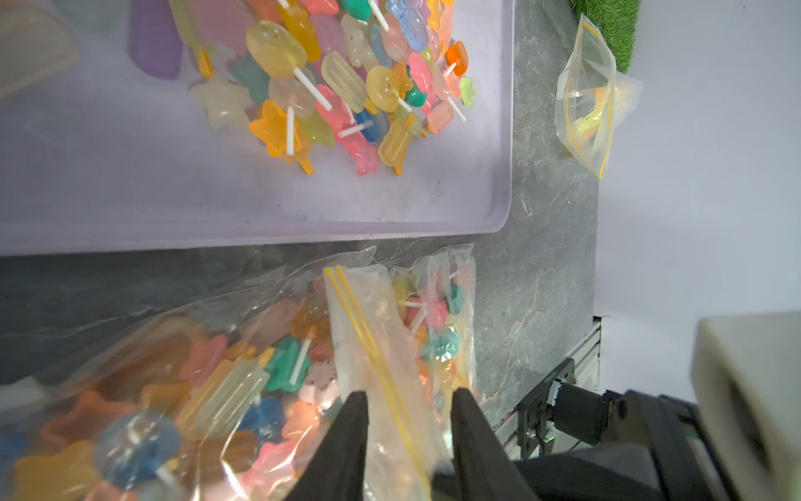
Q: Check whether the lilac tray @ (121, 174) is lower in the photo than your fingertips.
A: no
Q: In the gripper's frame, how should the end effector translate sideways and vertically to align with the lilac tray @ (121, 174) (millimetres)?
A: left 100 millimetres; up 65 millimetres
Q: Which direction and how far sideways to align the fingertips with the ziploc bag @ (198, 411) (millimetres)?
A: left 77 millimetres
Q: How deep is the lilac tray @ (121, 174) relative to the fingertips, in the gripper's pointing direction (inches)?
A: around 1.5 inches
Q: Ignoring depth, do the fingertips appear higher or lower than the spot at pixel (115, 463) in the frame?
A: higher
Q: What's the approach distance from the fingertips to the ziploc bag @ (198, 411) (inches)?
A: around 0.2 inches
